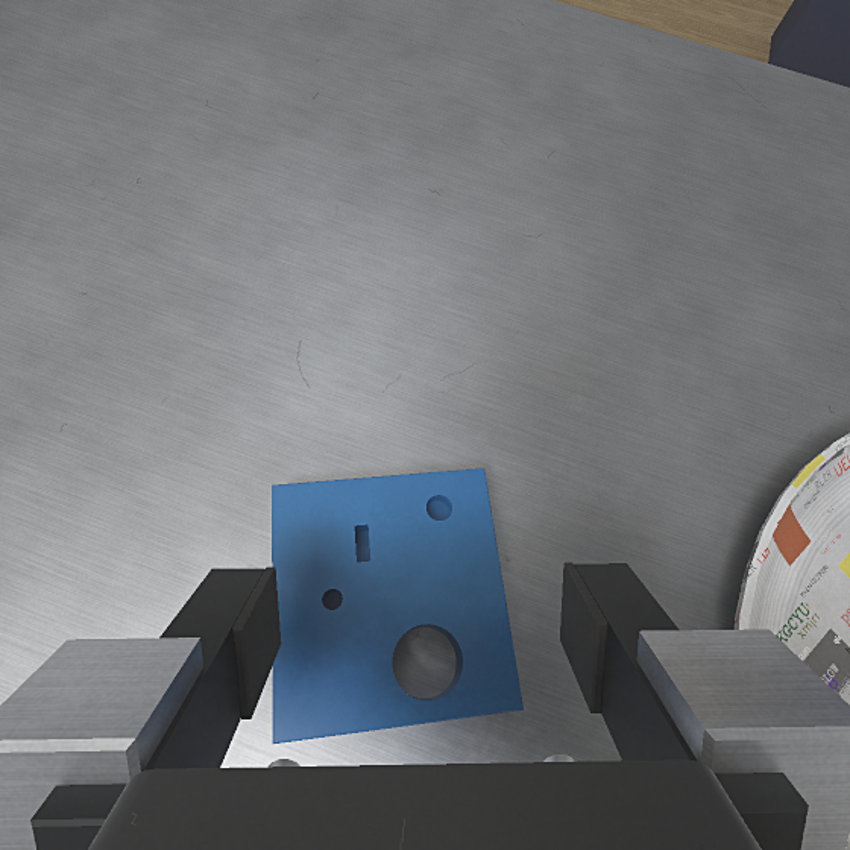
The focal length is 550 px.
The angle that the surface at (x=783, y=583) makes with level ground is 17 degrees.
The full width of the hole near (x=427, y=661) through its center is 0.8 in.
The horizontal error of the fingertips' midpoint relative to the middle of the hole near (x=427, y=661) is 0.5 in.
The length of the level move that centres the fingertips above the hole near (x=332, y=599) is 1.0 in.
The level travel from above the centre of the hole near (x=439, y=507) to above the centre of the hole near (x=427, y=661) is 1.9 in.
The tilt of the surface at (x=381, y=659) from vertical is 90 degrees.
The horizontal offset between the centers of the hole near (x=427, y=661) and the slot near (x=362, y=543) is 1.6 in.
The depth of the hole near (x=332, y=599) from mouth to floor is 0.4 in.
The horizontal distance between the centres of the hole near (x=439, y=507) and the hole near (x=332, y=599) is 1.8 in.
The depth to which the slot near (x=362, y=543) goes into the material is 0.3 in.
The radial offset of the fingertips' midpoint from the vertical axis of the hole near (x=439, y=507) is 1.4 in.
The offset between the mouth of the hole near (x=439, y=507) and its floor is 0.3 in.
